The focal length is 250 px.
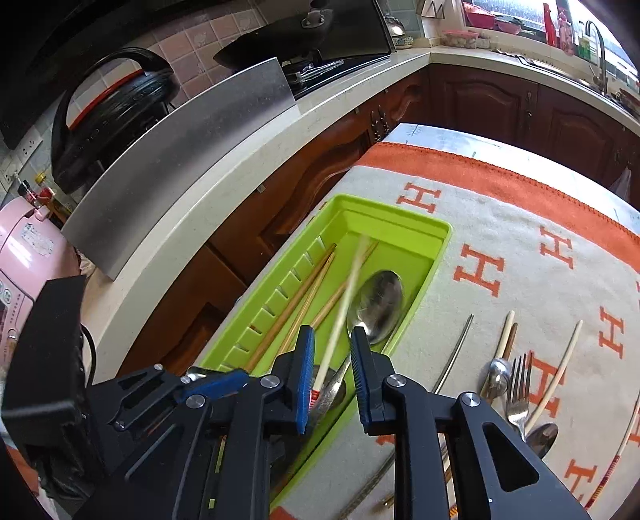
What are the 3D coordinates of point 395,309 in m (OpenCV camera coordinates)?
(0.050, 0.027, 0.185)

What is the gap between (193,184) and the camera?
24.3 centimetres

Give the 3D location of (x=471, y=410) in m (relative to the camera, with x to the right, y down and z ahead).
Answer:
(0.045, 0.044, 0.061)

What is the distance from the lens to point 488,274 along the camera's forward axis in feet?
0.634

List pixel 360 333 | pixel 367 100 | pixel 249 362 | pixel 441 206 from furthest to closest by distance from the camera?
pixel 367 100, pixel 441 206, pixel 249 362, pixel 360 333

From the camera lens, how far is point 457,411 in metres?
0.066

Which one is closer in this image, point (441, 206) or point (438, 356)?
point (438, 356)

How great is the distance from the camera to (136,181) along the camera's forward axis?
183mm

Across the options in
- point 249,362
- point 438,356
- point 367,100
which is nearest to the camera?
point 438,356

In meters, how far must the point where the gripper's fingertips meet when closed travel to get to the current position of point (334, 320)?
0.083

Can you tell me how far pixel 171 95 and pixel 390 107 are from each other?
455 mm

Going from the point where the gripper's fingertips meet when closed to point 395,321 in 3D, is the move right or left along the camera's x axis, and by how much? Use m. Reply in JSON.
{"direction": "right", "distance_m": 0.049}

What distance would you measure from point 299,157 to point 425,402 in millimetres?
330

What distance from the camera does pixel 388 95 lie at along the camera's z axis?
0.426 meters

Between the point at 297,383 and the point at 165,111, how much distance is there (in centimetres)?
42.8

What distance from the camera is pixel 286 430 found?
0.067 metres

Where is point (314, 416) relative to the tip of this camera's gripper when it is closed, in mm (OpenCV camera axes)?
(-14, 70, 33)

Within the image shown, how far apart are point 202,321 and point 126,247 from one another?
13.9 cm

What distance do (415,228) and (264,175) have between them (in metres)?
0.177

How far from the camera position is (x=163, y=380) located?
5.25 inches

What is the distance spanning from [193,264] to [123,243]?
9.0 centimetres

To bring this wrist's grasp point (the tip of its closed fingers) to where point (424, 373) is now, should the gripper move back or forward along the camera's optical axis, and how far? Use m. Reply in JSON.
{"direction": "forward", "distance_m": 0.038}

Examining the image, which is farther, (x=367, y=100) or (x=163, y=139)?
(x=367, y=100)

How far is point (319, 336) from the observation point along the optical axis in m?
0.207

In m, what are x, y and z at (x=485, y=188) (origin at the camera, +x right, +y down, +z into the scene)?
(0.191, -0.108, 0.249)

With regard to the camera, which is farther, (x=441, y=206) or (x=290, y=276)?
(x=441, y=206)

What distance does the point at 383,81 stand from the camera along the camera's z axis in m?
0.361
